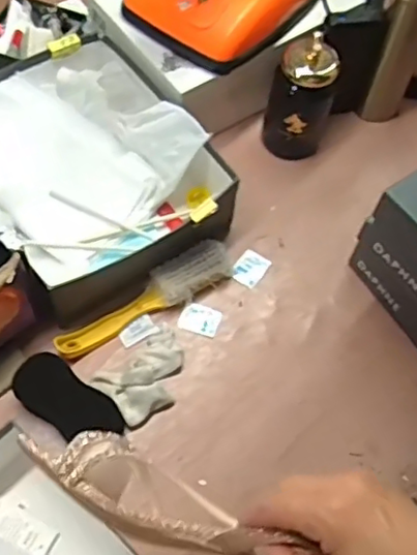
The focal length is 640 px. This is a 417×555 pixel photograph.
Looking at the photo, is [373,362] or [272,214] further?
[272,214]

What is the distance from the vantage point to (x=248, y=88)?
34.44 inches

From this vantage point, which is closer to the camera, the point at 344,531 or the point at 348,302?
the point at 344,531

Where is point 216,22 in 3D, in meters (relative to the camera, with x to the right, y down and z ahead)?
(0.008, -0.298, 0.774)

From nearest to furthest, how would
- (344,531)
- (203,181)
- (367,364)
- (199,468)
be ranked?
(344,531) → (199,468) → (367,364) → (203,181)

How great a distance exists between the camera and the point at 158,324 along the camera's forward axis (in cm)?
74.3

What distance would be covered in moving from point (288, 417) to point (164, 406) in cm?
13.7

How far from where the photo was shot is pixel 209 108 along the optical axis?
87.6cm

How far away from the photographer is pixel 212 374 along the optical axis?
0.727 m

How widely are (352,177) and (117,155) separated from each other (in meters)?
0.325

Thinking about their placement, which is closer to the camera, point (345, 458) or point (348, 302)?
point (345, 458)

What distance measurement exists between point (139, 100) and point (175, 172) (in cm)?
13.1

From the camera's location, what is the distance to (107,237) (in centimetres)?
77.9

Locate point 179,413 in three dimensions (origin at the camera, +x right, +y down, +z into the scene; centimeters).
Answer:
(-3.2, 15.2, 70.6)

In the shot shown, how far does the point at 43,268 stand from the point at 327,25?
441mm

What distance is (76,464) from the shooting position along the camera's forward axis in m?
0.410

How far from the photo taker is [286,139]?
0.853m

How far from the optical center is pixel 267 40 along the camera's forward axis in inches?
31.70

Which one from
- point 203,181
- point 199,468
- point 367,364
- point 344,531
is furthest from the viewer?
point 203,181

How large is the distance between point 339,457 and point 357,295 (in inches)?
7.90

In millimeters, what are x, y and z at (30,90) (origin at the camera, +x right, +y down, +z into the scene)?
(-223, -234, 803)

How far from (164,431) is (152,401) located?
38 mm

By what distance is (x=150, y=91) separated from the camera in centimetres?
83.4
